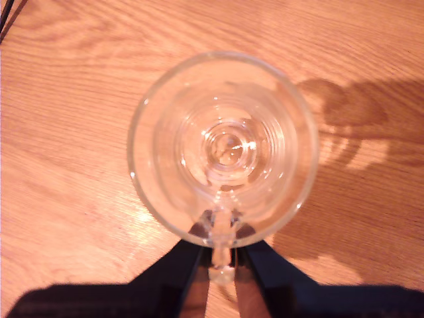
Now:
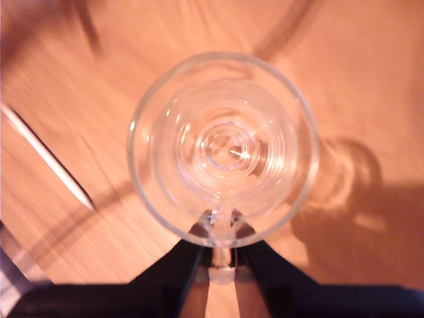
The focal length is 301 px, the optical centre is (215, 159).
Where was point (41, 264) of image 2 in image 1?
out of view
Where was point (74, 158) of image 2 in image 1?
out of view
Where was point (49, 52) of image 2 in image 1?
out of view
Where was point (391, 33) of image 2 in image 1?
out of view
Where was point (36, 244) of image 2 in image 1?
out of view
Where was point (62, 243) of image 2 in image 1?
out of view
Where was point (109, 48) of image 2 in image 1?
out of view
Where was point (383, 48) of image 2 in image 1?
out of view
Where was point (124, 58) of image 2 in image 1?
out of view
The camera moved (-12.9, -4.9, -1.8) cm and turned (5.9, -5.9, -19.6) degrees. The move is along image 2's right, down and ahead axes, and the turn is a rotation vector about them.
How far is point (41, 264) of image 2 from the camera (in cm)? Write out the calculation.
Match in image 1: out of view, so can't triangulate
Estimated depth ≈ 29.3 cm
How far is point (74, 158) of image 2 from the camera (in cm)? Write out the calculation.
Match in image 1: out of view, so can't triangulate
Estimated depth ≈ 30.6 cm
